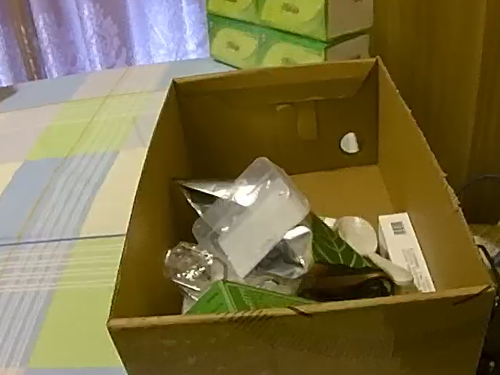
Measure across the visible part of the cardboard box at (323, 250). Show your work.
Actual span: about 21.9 cm
Endpoints: (119, 270), (469, 237)
Apparent span = sqrt((469 - 119)^2 + (270 - 237)^2) = 352 px
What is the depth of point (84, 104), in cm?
81.2
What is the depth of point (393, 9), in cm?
85.0
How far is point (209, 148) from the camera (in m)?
0.593
